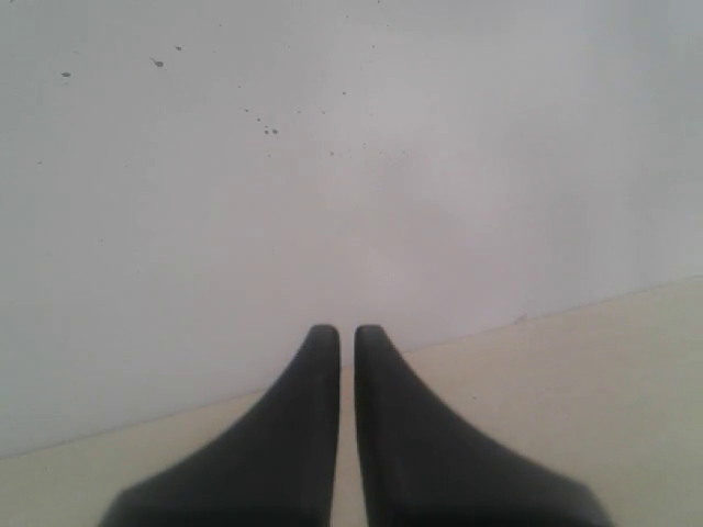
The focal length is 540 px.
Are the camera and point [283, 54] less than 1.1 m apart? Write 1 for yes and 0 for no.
1

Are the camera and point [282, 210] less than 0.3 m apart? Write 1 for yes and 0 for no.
0

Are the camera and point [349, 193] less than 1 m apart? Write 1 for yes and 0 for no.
1

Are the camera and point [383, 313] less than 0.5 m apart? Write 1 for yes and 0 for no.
0

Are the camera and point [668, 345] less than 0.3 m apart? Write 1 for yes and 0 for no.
0

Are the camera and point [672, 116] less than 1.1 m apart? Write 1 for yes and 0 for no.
1

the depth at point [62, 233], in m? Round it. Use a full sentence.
Measured from the camera, point [62, 233] is 0.61 m away.

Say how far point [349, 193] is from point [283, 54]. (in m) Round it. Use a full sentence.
The distance of point [349, 193] from point [283, 54] is about 0.18 m.

